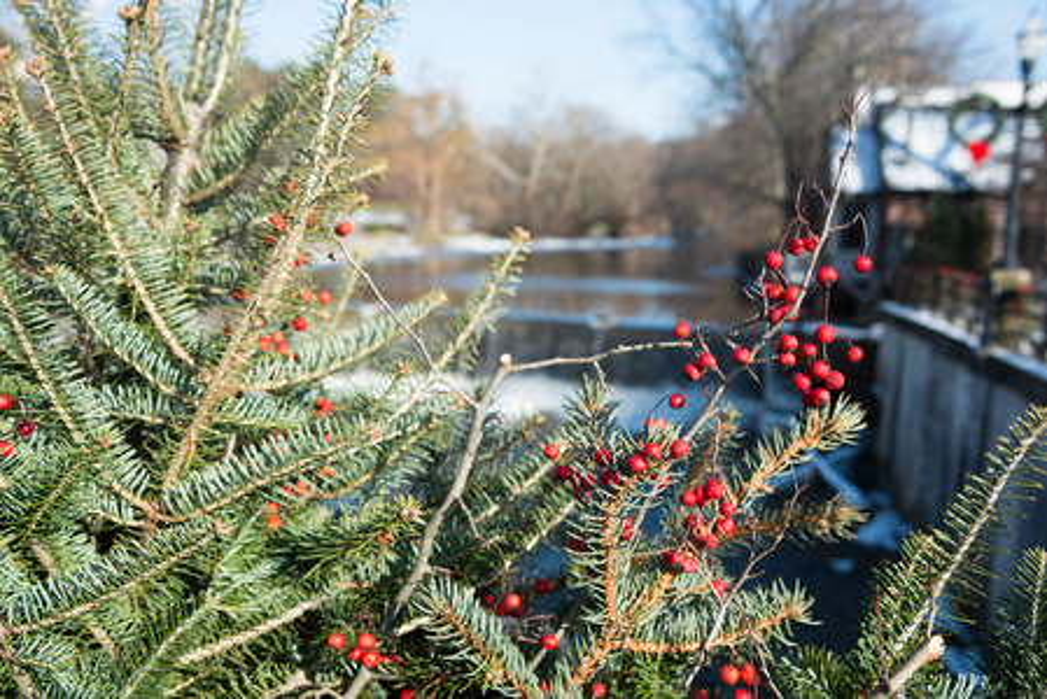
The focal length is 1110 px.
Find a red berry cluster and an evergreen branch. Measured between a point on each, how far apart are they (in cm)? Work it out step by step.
Red berry cluster: at (362, 651), depth ≈ 52.3 cm
Evergreen branch: at (110, 229), depth ≈ 57.2 cm
Offset across the image ≈ 24.5 cm
Depth offset = 57.2 - 52.3 = 4.9 cm
Straight-line distance = √(offset across the image² + depth offset²) = √(24.5² + 4.9²) = 25.0 cm
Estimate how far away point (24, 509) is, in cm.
50.7
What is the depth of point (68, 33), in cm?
59.4
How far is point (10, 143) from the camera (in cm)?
54.9
